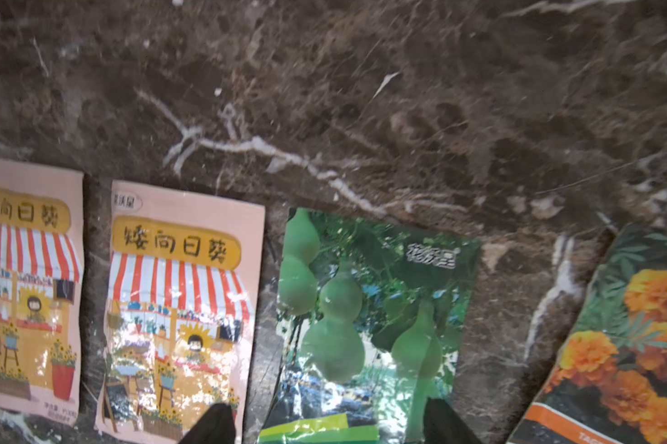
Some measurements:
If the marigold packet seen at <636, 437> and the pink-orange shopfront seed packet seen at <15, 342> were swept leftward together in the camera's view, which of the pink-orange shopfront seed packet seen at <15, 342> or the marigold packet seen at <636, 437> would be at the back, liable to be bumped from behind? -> the marigold packet
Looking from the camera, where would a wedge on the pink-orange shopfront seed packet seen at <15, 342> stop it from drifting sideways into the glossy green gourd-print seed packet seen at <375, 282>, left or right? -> right
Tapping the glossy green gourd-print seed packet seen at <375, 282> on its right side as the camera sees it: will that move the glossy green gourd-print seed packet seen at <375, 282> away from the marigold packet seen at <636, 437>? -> yes
